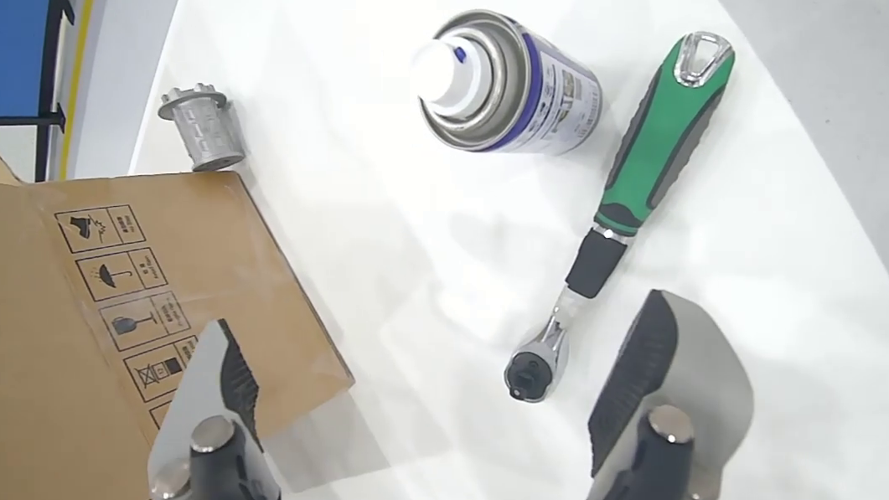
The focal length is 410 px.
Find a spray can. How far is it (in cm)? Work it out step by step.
Position in the image: (491, 85)
Opposite edges: (465, 150), (540, 37)
Apparent size = √((540 - 465)² + (150 - 37)²) = 136 px
Actual size ≈ 4.7 cm
Distance = focal length · actual size / apparent size = 410 · 4.7 / 136 = 14.2 cm
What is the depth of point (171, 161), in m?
0.428
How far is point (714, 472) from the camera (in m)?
0.078
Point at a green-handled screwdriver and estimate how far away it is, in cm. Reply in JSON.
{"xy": [688, 85], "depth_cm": 16.2}
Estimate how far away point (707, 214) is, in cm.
19.3
